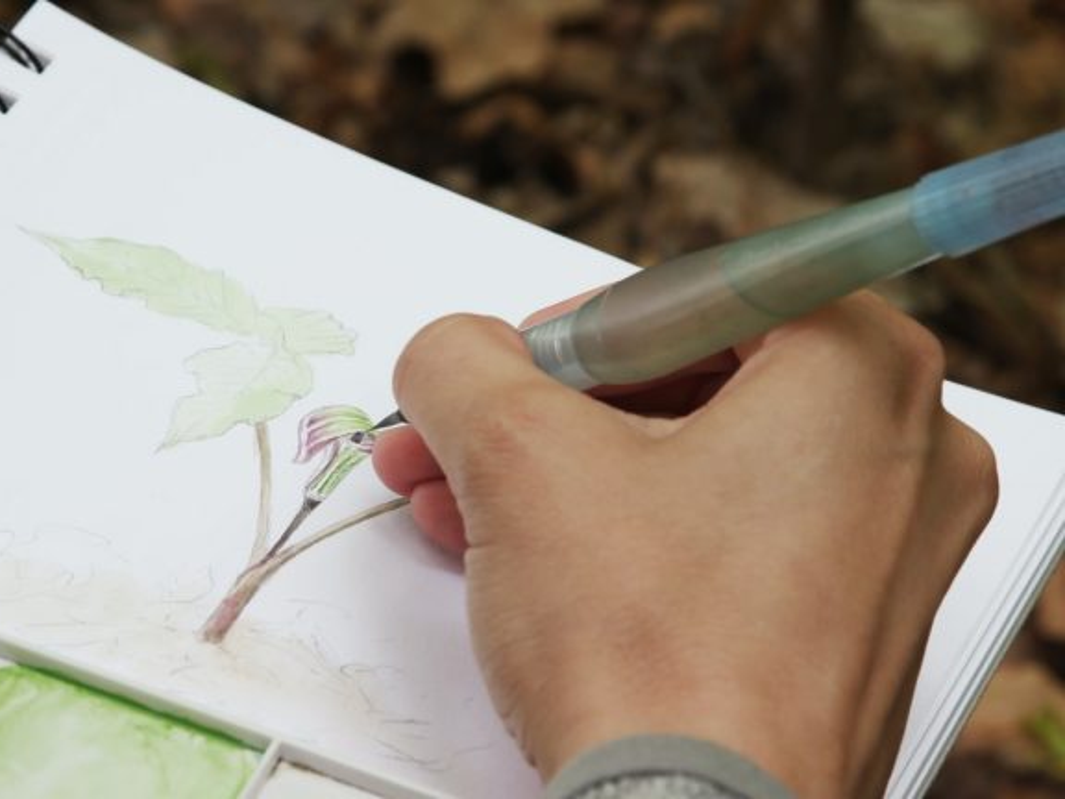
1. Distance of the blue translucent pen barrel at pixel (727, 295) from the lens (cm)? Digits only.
38.8
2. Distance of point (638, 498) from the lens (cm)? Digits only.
38.0
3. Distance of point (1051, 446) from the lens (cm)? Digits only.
45.5
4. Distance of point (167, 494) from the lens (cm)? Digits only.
43.5
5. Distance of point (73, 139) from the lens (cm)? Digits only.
48.0
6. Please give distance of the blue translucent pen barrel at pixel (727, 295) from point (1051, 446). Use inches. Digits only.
3.8
